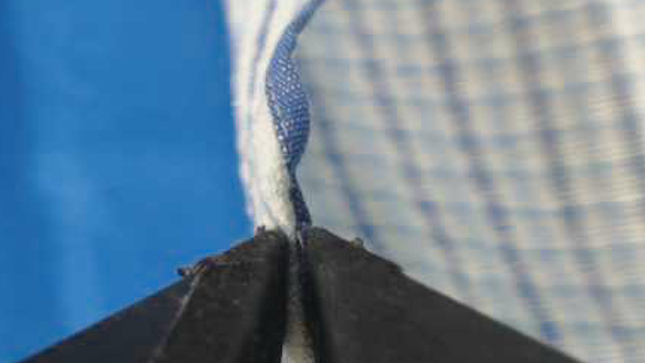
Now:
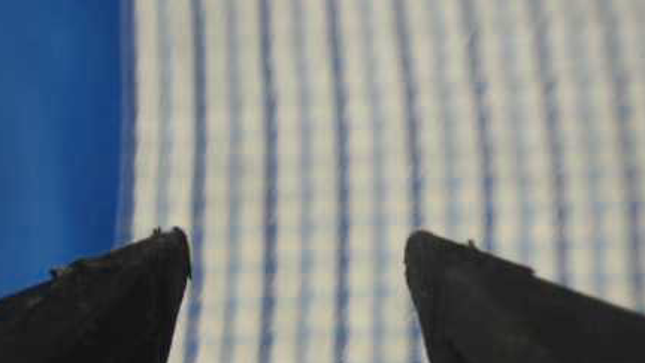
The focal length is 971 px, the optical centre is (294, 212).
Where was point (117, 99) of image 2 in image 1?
out of view
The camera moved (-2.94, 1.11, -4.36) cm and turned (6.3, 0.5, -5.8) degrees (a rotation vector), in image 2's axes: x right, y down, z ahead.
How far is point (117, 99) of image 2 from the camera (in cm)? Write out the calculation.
Same point in image 1: out of view, so can't triangulate
Depth by eye ≈ 37.4 cm
